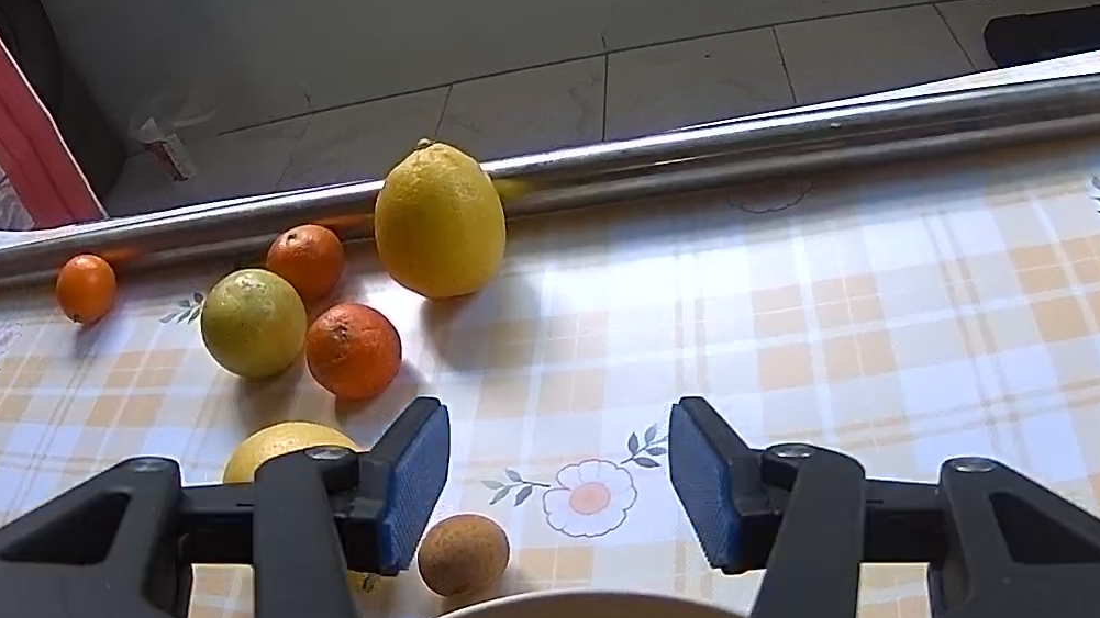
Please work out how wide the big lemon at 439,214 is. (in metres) about 0.054 m
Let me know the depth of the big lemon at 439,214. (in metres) about 0.326 m
